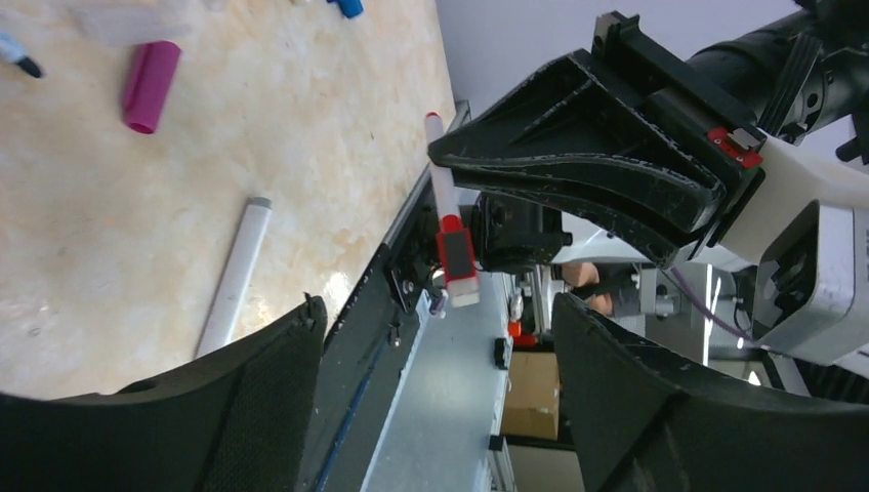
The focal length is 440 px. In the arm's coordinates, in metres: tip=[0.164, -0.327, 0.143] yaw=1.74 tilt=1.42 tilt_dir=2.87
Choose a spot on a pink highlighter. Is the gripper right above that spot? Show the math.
Pink highlighter: at (158, 55)
Spot straight below the gripper: (153, 312)
Error right in the image ~ -0.028 m
Error up in the image ~ 0.106 m
Image right, in the arm's axes = (cos(yaw), sin(yaw)) = (cos(1.74), sin(1.74)) = (-0.168, 0.986)
Image up, in the arm's axes = (-sin(yaw), cos(yaw)) = (-0.986, -0.168)
Move = error right * image right + error up * image up = -0.028 * (-0.168, 0.986) + 0.106 * (-0.986, -0.168) = (-0.100, -0.045) m
Target = tip + move = (0.164, -0.327) + (-0.100, -0.045) = (0.064, -0.372) m
Length of the move = sqrt((-0.100)**2 + (-0.045)**2) = 0.110 m
Lined up (within 0.02 m)? 0.110 >= 0.02, so no
